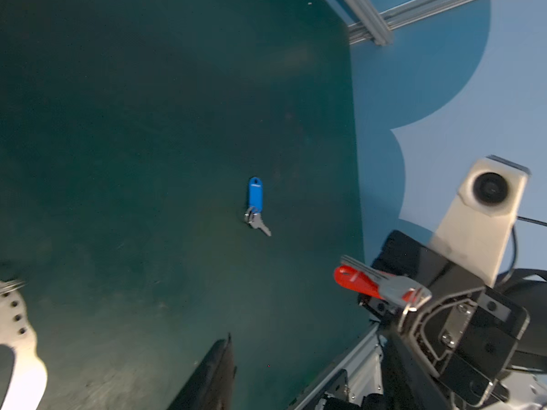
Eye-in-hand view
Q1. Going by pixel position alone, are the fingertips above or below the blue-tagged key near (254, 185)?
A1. Below.

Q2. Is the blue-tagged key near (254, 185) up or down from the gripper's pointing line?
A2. down

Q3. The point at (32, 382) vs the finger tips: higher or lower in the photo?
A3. Lower.

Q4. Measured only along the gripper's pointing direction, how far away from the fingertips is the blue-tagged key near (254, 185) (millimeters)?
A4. 317

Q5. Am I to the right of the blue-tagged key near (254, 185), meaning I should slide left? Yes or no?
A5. Yes.

